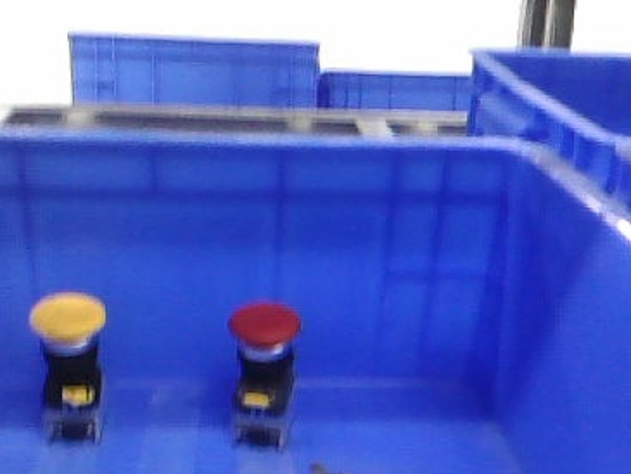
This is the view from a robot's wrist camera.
- The yellow cap @ (66, 315) would end up on which side, right or left, if the picture were turned through 180°?
- right
- Would a coin placed midway between the yellow cap @ (66, 315) and the red cap @ (265, 324) be on the right of the red cap @ (265, 324) in the photo?
- no
